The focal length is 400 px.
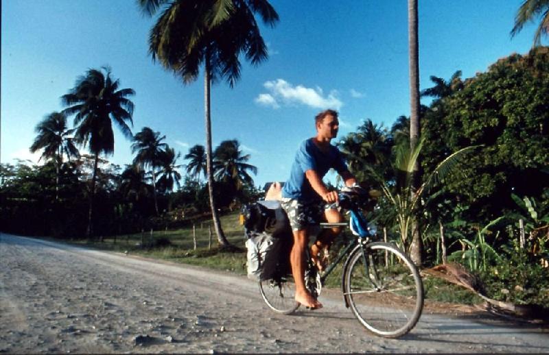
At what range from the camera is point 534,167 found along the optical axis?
11.4 metres

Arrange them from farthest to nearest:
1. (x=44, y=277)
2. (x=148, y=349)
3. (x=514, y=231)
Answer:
(x=514, y=231)
(x=44, y=277)
(x=148, y=349)

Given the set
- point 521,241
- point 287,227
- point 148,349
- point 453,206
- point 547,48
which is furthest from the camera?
point 547,48

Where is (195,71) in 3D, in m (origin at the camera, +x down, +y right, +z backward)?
(-4.68, -3.47, -17.59)

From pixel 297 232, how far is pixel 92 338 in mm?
1745

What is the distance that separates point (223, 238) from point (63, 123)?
33798mm

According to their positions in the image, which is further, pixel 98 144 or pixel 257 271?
pixel 98 144

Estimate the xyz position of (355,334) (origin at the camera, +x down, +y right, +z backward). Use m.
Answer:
(1.18, 0.61, -2.98)

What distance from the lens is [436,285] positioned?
247 inches

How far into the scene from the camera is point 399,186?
28.0ft

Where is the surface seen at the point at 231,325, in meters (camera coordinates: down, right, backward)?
(1.16, -0.33, -3.11)

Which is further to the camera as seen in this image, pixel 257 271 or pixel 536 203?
pixel 536 203

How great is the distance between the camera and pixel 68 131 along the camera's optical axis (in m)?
37.9

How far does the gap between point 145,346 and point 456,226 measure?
9313mm

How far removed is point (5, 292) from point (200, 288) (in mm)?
2164

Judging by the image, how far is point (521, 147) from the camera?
11.5 meters

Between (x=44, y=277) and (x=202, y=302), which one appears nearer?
(x=202, y=302)

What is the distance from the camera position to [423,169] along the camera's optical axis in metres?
12.9

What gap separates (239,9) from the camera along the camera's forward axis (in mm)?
16719

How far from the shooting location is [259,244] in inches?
149

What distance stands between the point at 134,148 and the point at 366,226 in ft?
172

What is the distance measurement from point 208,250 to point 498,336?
1278 cm

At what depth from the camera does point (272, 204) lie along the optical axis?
12.2ft
